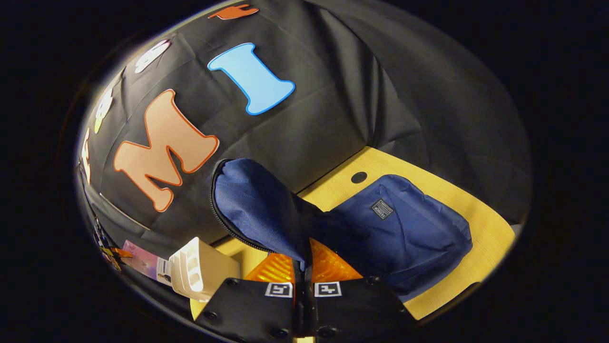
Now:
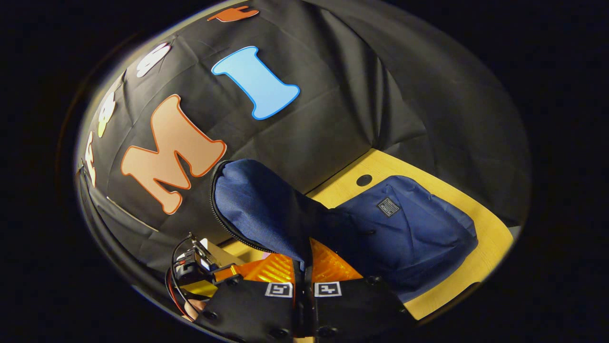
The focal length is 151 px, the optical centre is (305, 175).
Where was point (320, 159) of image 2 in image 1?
[314, 156]
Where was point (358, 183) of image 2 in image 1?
[353, 180]
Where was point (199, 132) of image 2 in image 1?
[192, 127]
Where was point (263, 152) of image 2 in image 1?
[257, 148]
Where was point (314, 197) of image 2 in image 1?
[308, 196]
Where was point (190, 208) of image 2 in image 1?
[182, 205]
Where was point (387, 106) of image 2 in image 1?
[383, 104]
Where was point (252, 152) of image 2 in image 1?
[245, 147]
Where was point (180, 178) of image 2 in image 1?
[171, 175]
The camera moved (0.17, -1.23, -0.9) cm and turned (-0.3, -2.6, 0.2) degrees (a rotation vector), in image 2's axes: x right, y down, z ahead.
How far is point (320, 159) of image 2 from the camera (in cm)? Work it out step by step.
Match in image 1: (314, 156)
Lens distortion: small
Without the rotation = (314, 156) rotated by (0.3, 2.6, -0.2) degrees = (321, 155)
Shift in y = 155 - 159 = -4 px, too small to triangulate
Depth ≈ 47.3 cm
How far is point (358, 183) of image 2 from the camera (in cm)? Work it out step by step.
Match in image 1: (353, 180)
Lens distortion: small
Without the rotation = (353, 180) rotated by (0.3, 2.6, -0.2) degrees = (361, 179)
Shift in y = 179 - 183 = -4 px, too small to triangulate
Depth ≈ 44.6 cm
